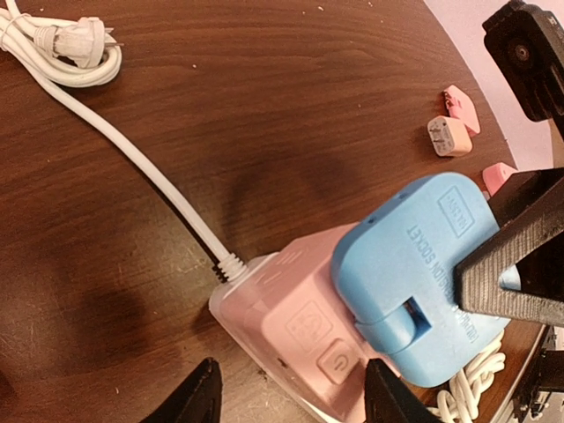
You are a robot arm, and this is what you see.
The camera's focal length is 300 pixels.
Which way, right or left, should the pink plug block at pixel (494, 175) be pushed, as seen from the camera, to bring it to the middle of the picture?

left

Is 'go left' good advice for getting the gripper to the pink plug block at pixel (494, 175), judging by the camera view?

no

